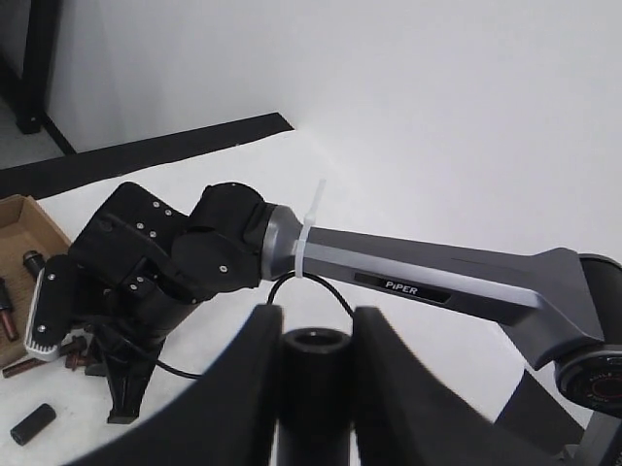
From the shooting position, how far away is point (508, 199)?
2.367ft

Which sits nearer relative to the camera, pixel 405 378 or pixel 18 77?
pixel 405 378

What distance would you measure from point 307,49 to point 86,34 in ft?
2.49

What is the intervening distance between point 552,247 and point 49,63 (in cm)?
145.3

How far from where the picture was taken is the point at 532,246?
2.372ft

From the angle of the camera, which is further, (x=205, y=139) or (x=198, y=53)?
(x=198, y=53)

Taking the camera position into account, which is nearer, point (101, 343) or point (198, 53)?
point (101, 343)

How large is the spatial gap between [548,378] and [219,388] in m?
0.83

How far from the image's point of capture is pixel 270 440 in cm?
10.0

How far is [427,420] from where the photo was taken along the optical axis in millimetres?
70

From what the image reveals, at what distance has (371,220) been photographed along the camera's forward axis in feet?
2.81

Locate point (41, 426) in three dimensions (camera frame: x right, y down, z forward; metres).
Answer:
(-0.239, 0.190, 0.427)

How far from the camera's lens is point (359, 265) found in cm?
33.6

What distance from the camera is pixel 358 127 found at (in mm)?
852

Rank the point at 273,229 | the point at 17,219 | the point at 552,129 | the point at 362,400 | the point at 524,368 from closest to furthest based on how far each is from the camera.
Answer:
the point at 362,400, the point at 273,229, the point at 17,219, the point at 552,129, the point at 524,368

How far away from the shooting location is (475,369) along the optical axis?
2.404 feet

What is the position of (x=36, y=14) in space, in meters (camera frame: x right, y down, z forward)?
(-0.746, -0.538, 1.313)

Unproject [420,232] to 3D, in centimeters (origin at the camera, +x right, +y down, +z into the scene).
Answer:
(19.0, 3.6, 84.1)

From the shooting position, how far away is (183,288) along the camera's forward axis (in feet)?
1.22

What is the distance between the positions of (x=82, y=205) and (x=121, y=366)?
0.893ft

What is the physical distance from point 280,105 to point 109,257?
25.44 inches

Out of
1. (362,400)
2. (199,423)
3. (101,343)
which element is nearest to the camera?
(199,423)

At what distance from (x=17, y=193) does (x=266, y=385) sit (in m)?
0.60
